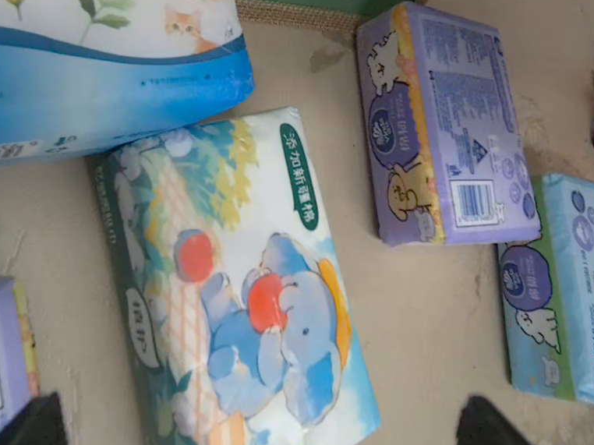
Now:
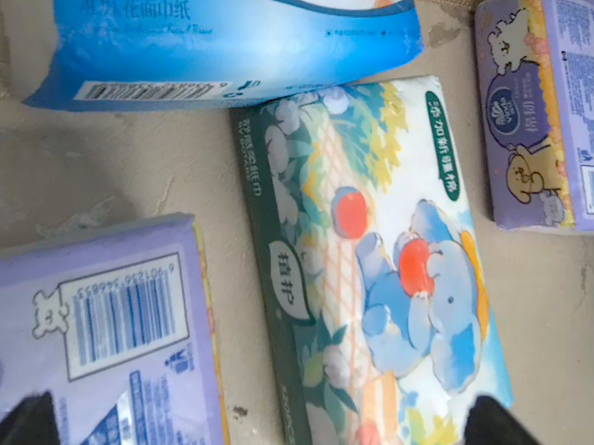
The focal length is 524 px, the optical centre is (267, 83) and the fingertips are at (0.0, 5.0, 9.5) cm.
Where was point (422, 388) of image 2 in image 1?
[275, 425]
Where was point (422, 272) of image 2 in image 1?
[274, 306]
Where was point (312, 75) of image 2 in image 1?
[134, 124]
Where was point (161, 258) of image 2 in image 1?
out of view
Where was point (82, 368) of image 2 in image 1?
out of view
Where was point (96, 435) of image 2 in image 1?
out of view
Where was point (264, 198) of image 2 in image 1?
[118, 245]
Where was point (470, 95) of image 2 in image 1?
[355, 116]
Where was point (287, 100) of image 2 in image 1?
[129, 146]
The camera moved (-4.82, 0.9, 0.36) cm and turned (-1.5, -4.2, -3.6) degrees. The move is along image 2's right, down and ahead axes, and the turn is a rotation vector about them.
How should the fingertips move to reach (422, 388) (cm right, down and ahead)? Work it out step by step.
Same point in image 1: (275, 425)
Lens distortion: small
Corrected for the turn = (275, 425) rotated by (1.5, 4.2, 3.6) degrees = (292, 408)
Disparity in x = 292 - 422 = -130 px
Pixels from centre = 292 - 267 = 25 px
Depth = (focal length * move right - pixels from centre * move ahead) / disparity = (524 * (-4.82) - 25 * 0.36) / (-130) = (-2525.68 - 9) / (-130) = -2534.68 / (-130) = 19.5 cm
Right of the camera ~ 5.8 cm
Down from the camera ~ 10.7 cm
From the fingertips = (right, down, depth) - fingertips = (5.8, 10.7, 19.5) - (0.0, 5.0, 9.5) = (5.8, 5.7, 10.0) cm
Between the fingers? no
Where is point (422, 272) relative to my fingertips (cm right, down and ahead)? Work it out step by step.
Same point in image 1: (274, 306)
Lens distortion: small
Corrected for the turn = (274, 306) rotated by (1.5, 4.2, 3.6) degrees = (299, 292)
Disparity in x = 299 - 422 = -123 px
Pixels from centre = 299 - 267 = 32 px
Depth = (focal length * move right - pixels from centre * move ahead) / disparity = (524 * (-4.82) - 32 * 0.36) / (-123) = (-2525.68 - 11.52) / (-123) = -2537.2 / (-123) = 20.6 cm
Right of the camera ~ 6.2 cm
Down from the camera ~ 7.0 cm
From the fingertips = (right, down, depth) - fingertips = (6.2, 7.0, 20.6) - (0.0, 5.0, 9.5) = (6.2, 2.0, 11.1) cm
Between the fingers? no
